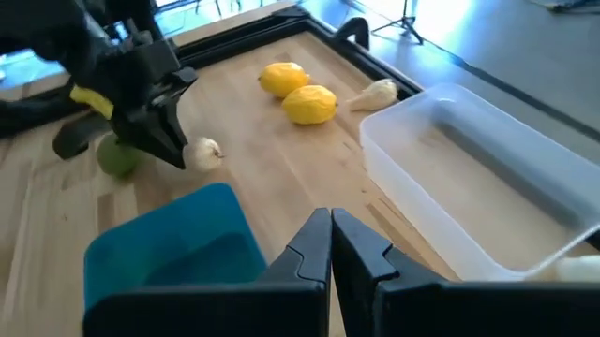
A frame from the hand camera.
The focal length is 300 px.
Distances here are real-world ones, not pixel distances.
The segment joining the spot at <68, 233> and the spot at <565, 233> has a length of 19.5 inches.
Compared with the spot at <68, 233>, the spot at <420, 19> is farther from the lens by 82.8 inches.
Along the camera's viewing axis, the spot at <476, 52> is 79.4 inches out.
Between the spot at <565, 233> and the spot at <162, 152>, the one closer to the camera is the spot at <565, 233>.
The estimated depth of the spot at <338, 76> from the camera is 18.8 inches.
